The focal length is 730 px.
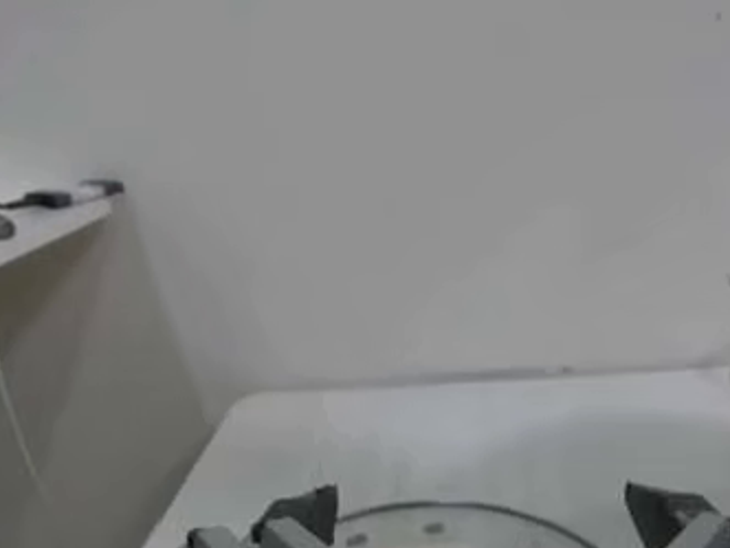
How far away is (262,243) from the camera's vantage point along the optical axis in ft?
2.385

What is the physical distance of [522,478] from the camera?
544mm

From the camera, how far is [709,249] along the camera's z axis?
2.147ft

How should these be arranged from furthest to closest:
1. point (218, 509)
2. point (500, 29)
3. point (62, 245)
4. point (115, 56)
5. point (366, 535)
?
point (62, 245) > point (115, 56) > point (500, 29) > point (218, 509) > point (366, 535)

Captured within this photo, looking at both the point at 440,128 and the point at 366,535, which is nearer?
the point at 366,535

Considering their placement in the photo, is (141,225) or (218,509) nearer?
(218,509)

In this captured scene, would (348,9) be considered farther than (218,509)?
Yes

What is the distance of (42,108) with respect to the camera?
725 millimetres

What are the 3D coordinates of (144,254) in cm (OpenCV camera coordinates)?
(-21.6, -1.8, 75.1)

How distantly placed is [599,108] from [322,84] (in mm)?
248

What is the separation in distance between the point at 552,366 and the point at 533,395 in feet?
0.176

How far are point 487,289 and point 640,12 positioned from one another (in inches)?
10.94

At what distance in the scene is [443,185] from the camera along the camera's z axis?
681 mm

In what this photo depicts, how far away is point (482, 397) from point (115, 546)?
486 millimetres

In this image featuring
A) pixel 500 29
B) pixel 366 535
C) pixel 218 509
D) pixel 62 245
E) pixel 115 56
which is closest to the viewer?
pixel 366 535

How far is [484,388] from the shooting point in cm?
70.1

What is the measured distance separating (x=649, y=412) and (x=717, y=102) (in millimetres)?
278

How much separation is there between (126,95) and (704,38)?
51.8 centimetres

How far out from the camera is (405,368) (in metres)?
0.737

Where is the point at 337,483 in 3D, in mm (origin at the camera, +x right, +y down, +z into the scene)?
(-21, 169, 579)

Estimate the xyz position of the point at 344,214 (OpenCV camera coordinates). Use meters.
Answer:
(-0.017, -0.055, 0.705)

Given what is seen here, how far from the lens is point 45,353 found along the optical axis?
31.52 inches

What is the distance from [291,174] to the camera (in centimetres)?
70.2
